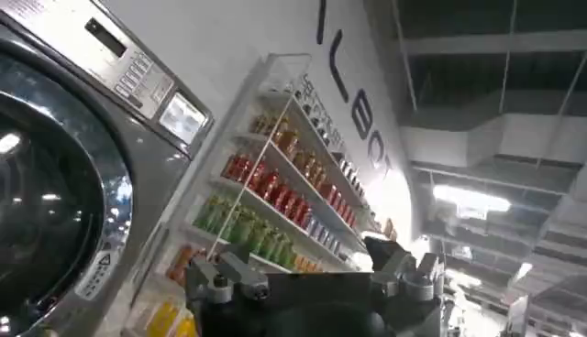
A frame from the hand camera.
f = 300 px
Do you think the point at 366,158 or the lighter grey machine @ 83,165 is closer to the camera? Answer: The lighter grey machine @ 83,165.
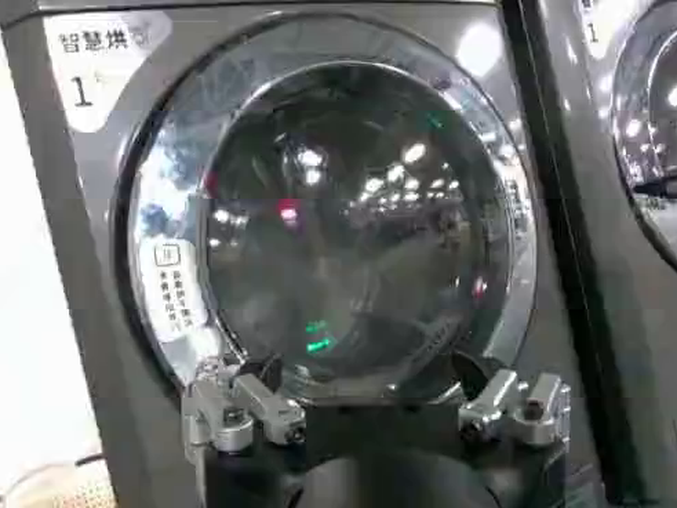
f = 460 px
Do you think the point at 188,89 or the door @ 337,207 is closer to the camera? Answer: The point at 188,89.
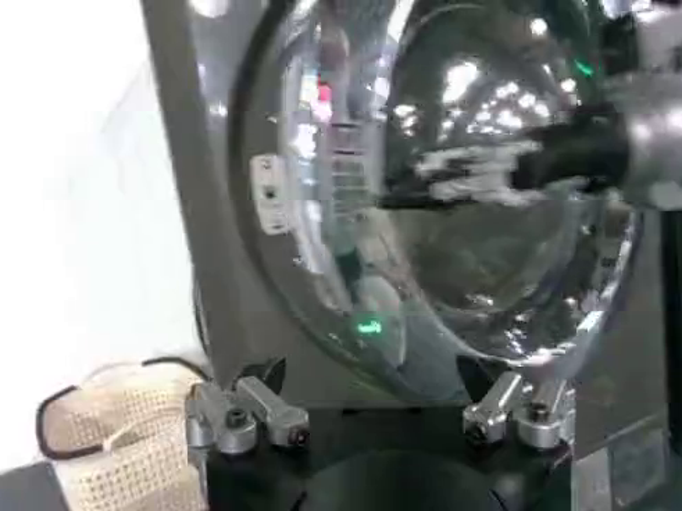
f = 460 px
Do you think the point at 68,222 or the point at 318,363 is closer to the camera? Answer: The point at 318,363.
